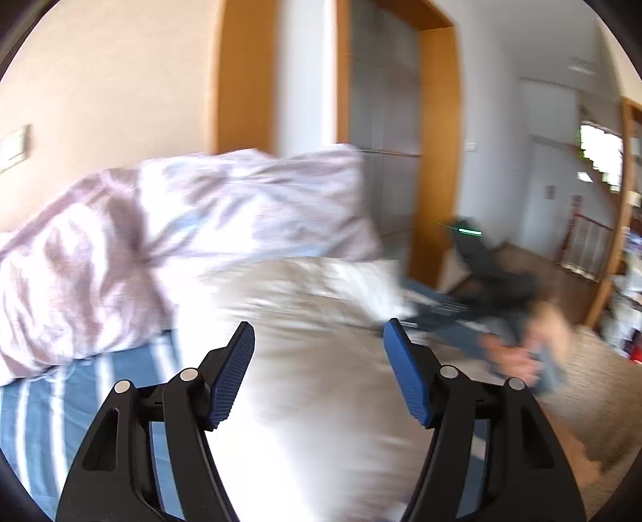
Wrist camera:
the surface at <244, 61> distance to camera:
17.1 inches
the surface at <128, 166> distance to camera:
15.7 inches
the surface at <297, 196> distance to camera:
20.8 inches
